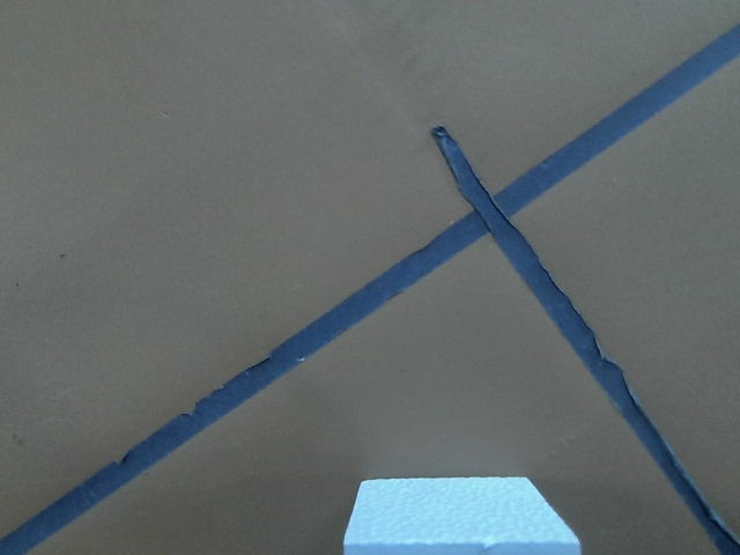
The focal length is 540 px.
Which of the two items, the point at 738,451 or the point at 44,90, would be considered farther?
the point at 44,90

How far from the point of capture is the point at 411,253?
198 mm

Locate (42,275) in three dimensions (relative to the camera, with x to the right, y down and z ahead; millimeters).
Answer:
(-127, -2, 207)

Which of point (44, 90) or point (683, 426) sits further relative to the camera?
point (44, 90)

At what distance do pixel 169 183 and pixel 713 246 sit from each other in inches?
7.95

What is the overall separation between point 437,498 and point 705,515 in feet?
0.319

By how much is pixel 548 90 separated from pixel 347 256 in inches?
3.80

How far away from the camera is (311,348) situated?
0.198 metres

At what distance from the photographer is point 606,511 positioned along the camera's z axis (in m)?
0.188

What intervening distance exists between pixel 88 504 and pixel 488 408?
0.152m

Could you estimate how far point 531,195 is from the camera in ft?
0.646

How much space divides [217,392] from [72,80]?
13.6cm

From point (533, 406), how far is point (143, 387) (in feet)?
0.470

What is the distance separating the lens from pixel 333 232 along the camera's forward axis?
201mm

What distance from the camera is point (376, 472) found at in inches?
7.63

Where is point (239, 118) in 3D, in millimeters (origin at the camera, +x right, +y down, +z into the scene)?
(-50, -62, 206)

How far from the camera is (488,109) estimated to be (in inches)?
7.88

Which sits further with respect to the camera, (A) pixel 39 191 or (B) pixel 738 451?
(A) pixel 39 191

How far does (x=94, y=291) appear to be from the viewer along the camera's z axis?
0.205 m

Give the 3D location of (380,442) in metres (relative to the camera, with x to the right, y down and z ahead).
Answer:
(0.004, 0.058, 0.194)

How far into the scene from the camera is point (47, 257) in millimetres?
207
